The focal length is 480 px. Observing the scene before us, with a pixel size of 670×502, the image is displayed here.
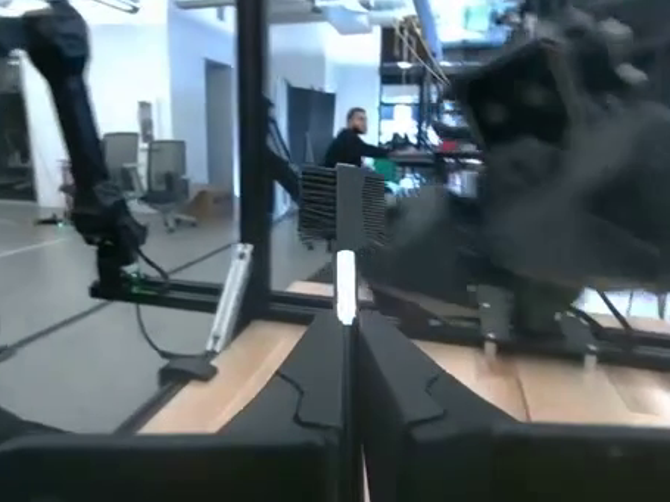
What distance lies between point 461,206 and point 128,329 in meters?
2.744

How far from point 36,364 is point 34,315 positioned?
71.6cm

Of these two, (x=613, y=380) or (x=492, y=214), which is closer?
(x=492, y=214)

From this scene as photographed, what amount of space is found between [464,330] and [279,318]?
0.245 meters

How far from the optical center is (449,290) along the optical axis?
0.200m

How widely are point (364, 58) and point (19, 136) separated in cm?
393.5

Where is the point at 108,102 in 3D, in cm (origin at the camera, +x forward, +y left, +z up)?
(504.9, 248.4, 162.7)

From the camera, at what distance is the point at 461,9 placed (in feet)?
15.200

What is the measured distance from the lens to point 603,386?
1.725ft

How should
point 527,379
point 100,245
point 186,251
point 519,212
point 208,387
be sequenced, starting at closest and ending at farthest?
point 519,212, point 208,387, point 527,379, point 100,245, point 186,251

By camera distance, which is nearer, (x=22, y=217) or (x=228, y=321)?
(x=228, y=321)

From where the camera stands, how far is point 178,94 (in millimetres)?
5262

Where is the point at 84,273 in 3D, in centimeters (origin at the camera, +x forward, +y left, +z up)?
(361.3, 197.1, -17.5)

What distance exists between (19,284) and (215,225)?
2196 millimetres

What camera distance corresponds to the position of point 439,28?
470.7 centimetres

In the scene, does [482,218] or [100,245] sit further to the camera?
[100,245]

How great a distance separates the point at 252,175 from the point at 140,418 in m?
0.326

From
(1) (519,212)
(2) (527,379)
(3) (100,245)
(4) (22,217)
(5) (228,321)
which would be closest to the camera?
(1) (519,212)

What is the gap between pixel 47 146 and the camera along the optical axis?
506.0 centimetres

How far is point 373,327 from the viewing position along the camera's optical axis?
97mm

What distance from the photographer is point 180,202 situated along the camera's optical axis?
5123 mm

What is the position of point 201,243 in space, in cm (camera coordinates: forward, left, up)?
(453.8, 129.9, 6.9)

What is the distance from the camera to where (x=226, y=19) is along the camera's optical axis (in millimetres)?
5496
